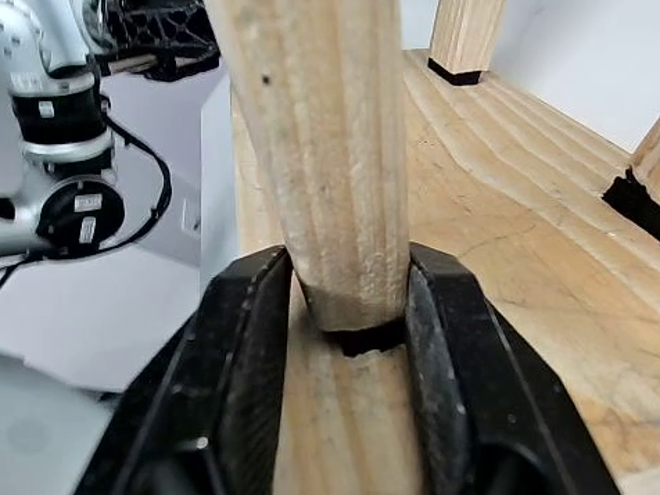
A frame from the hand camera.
The spot at column 339, row 290 sits 9 centimeters from the camera.
From where the picture was taken, the slotted board near column 537, row 297 is about 11 centimeters away.
The camera is separated from the spot at column 316, row 262 by 8 centimeters.
The spot at column 43, row 154 has a depth from the camera of 34 centimeters.
Between the spot at column 519, row 90 and the spot at column 444, row 198, the more distant from the lens is the spot at column 519, row 90.
The spot at column 441, row 264 sits 8 centimeters from the camera.
Along the camera's viewing axis, the spot at column 9, row 253 is 36 centimeters out.
